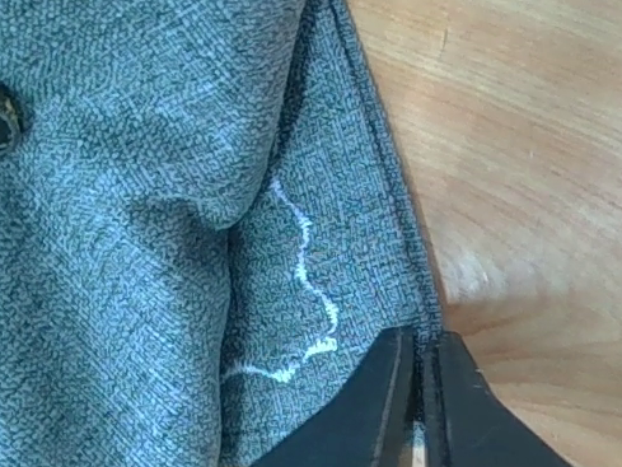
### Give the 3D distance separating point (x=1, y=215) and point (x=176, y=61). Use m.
0.042 meters.

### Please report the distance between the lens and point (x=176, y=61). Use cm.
13.8 centimeters.

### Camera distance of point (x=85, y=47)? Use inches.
5.5 inches.

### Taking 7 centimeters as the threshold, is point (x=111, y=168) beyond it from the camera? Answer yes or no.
Yes.

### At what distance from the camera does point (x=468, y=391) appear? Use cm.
10.9 centimeters.

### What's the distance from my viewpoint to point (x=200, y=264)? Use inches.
6.0 inches.

